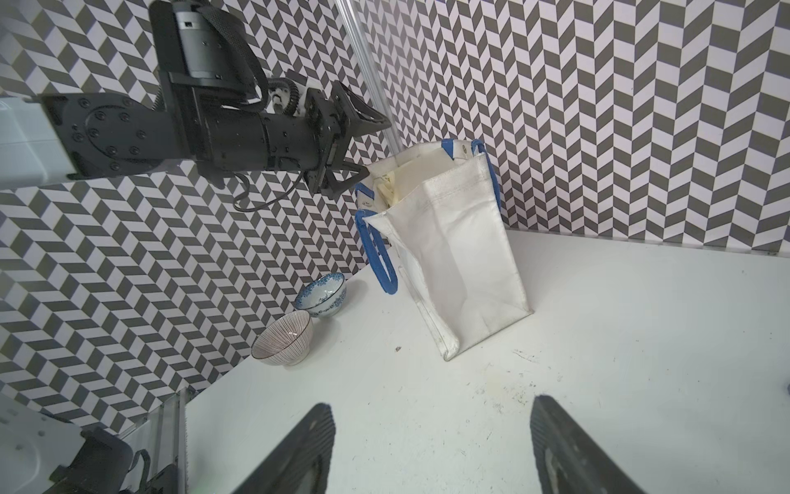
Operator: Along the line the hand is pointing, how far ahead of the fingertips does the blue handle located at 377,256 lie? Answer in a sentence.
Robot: The blue handle located at 377,256 lies ahead of the gripper tips, along the gripper axis, by 28.1 centimetres.
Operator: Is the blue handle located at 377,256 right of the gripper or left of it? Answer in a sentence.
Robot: With respect to the fingers, the blue handle located at 377,256 is located on the left.
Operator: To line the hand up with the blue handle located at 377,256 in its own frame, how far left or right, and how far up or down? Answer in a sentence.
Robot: In gripper coordinates, pointing the fingers straight at the blue handle located at 377,256 calls for a shift of 5.5 centimetres to the left and 8.2 centimetres down.
